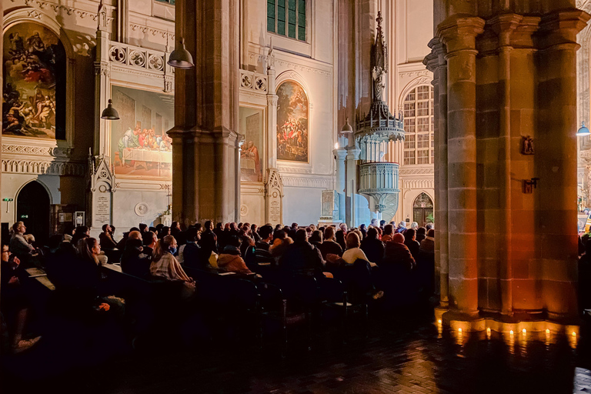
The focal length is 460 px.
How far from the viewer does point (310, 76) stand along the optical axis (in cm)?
2294

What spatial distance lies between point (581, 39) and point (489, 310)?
2048 cm

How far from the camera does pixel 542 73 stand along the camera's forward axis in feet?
20.5

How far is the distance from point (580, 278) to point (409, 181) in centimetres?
1841

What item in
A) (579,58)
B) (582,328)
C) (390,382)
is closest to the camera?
(390,382)

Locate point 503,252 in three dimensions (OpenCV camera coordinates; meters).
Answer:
(2.82, 0.75, 6.18)

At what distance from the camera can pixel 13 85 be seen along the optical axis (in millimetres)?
14555

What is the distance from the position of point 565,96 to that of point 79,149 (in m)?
14.5

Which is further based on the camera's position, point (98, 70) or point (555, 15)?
point (98, 70)

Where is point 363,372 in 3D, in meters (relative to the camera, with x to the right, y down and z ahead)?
(0.67, 1.74, 4.51)

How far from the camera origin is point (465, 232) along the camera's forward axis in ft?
20.4

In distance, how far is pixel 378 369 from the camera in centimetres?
460

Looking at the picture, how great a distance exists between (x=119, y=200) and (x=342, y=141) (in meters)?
11.3

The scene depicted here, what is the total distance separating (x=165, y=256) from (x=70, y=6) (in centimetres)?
1359

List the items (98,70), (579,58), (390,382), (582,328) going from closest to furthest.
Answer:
(390,382), (582,328), (98,70), (579,58)

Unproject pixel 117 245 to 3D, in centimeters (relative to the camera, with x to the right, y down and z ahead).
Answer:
(-375, 103, 959)

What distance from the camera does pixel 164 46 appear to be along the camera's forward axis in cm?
1748

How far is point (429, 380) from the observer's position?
429 cm

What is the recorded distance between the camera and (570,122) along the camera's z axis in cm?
602

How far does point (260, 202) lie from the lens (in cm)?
1992

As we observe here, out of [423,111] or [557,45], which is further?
[423,111]

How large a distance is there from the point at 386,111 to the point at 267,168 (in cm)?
570

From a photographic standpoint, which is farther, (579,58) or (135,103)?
(579,58)
